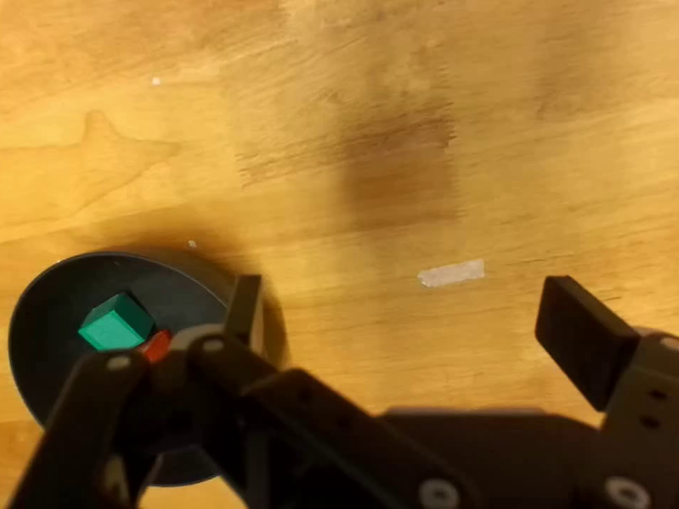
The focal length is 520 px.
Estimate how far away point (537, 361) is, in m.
0.345
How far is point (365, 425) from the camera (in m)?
0.083
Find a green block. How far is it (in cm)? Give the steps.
Location: (117, 326)
Edge pixels: (96, 307), (136, 345)
Size in pixels = sqrt((136 - 96)^2 + (345 - 307)^2) = 55 px
Real size: about 3.8 cm
Distance = focal length * real size / size in pixels = 520 * 3.8 / 55 = 35.9 cm
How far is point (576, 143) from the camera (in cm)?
29.6
